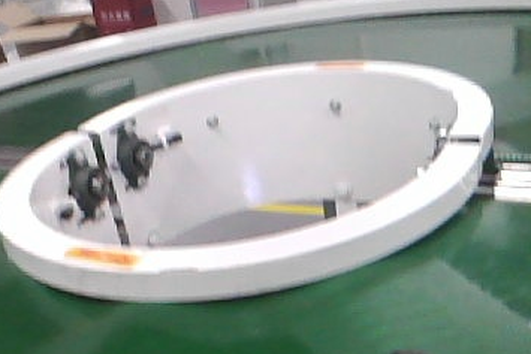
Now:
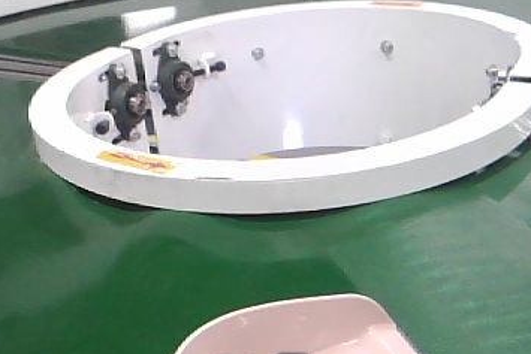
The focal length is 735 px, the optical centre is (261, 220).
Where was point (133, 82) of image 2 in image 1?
[94, 166]
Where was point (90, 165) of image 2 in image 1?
[57, 264]
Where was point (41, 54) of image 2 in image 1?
[0, 139]
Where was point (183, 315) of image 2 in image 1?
out of view
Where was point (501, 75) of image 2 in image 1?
[442, 133]
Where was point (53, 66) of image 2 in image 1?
[13, 151]
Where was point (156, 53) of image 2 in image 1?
[114, 132]
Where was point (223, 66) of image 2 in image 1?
[180, 137]
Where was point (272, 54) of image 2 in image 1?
[227, 121]
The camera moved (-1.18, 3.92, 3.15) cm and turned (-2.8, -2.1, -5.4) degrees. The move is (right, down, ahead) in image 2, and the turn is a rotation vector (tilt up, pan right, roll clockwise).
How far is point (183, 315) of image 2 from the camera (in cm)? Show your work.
In image 1: out of view, so can't triangulate
Depth by eye ≈ 51.2 cm
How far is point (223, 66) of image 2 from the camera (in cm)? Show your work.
In image 1: (180, 137)
Lens distortion: small
Without the rotation = (180, 137) rotated by (2.8, 2.1, 5.4) degrees = (217, 95)
Shift in y = 95 - 66 = 29 px
Pixels from centre = 95 - 220 = -125 px
Depth = (focal length × move down - pixels from centre × move ahead) / shift = (735 × 3.92 - (-125) × 3.15) / 29 = (2881.2 - (-393.75)) / 29 = 3274.95 / 29 = 112.9 cm
